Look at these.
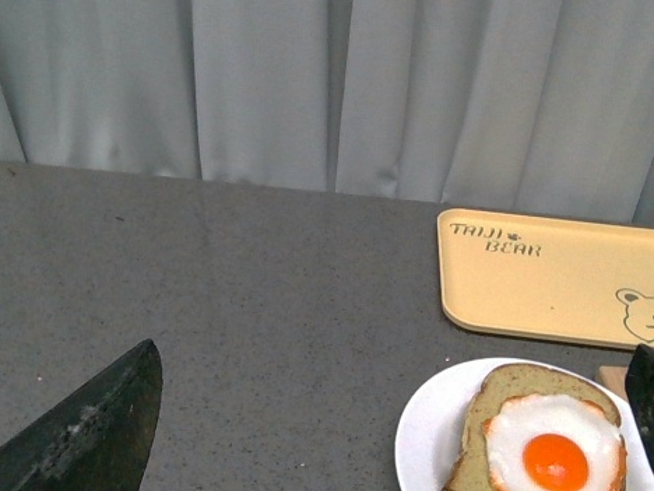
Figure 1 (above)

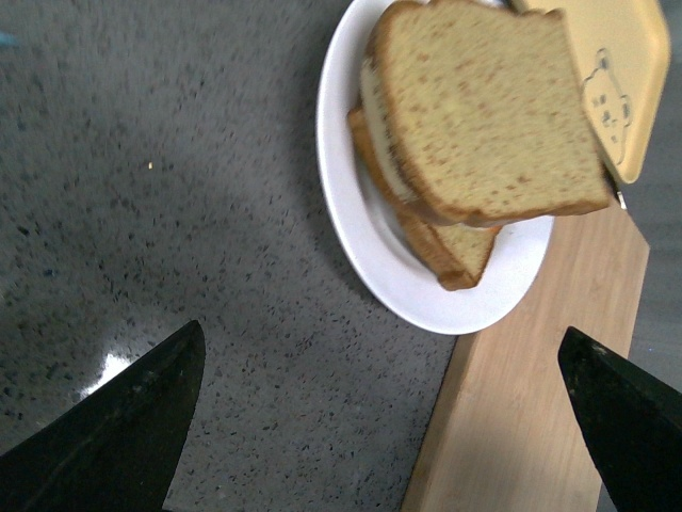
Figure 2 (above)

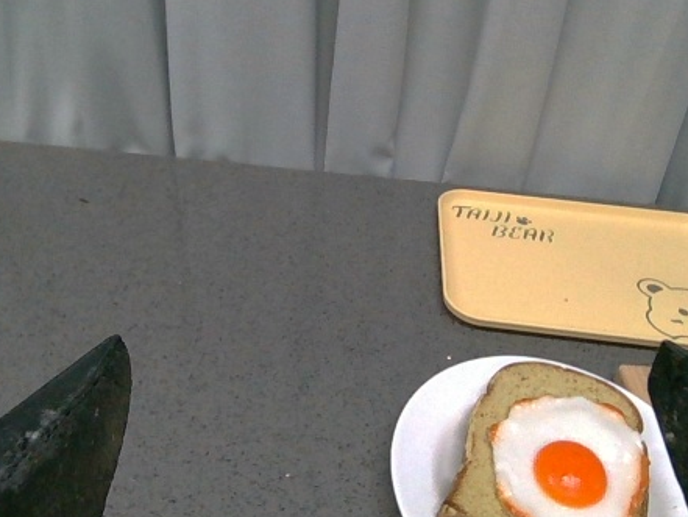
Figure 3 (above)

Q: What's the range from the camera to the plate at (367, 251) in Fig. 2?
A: The camera is 7.8 in from the plate at (367, 251) in Fig. 2.
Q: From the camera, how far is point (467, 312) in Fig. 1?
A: Depth: 21.8 in.
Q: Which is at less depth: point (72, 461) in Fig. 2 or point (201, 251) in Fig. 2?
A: point (72, 461) in Fig. 2
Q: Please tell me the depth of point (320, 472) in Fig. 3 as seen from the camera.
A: The camera is 15.9 in from point (320, 472) in Fig. 3.
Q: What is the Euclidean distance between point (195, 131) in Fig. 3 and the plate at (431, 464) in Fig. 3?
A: Estimated: 19.9 in.
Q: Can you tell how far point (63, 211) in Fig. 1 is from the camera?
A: Estimated at 26.9 in.
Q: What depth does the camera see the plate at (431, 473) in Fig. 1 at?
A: The camera is 14.5 in from the plate at (431, 473) in Fig. 1.
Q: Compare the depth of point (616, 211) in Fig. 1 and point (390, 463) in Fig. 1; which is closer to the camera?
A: Closer: point (390, 463) in Fig. 1
